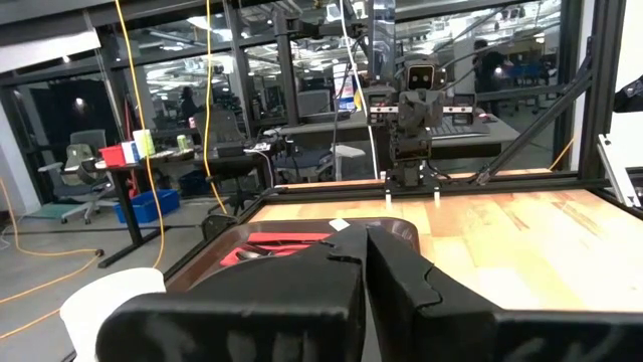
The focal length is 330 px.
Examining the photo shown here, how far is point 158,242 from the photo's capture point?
2838 mm

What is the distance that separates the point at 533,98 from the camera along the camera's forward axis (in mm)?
3370

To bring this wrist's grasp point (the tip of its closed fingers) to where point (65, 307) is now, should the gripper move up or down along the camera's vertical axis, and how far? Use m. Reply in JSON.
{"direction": "down", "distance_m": 0.087}

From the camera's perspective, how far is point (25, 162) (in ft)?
12.898

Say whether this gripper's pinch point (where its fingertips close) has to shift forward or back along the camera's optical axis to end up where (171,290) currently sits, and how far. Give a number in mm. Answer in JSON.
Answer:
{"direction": "forward", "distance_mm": 339}

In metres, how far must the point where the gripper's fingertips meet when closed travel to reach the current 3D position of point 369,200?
0.645

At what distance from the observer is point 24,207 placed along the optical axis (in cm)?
387.3

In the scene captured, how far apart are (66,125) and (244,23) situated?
97.86 inches

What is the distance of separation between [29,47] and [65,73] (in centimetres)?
42.6

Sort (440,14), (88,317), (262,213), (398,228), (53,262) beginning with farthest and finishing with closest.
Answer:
1. (440,14)
2. (53,262)
3. (262,213)
4. (398,228)
5. (88,317)

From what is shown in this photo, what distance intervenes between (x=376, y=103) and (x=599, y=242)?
0.402 metres

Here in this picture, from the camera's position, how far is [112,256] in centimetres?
261.2

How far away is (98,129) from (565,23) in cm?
522.9

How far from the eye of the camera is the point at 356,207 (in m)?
0.715

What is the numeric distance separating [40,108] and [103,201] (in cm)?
135.7

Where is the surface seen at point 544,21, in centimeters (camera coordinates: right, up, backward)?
(219.1, 162.0, -320.3)

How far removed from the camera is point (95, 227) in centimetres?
342.0

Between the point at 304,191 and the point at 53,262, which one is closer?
the point at 304,191

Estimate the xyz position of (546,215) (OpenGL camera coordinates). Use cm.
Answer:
(39.1, -5.5, -56.7)

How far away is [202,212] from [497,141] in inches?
122.48

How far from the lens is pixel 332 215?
0.693 meters

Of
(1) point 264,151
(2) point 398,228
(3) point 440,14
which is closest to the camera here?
(2) point 398,228

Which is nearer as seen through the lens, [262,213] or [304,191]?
[262,213]

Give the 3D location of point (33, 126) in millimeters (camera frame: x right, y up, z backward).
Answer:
(-3528, 704, -3899)

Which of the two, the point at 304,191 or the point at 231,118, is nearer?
the point at 304,191

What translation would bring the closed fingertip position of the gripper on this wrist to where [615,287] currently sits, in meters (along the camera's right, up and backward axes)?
(0.326, -0.100, -0.262)

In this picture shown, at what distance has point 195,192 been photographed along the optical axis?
3770mm
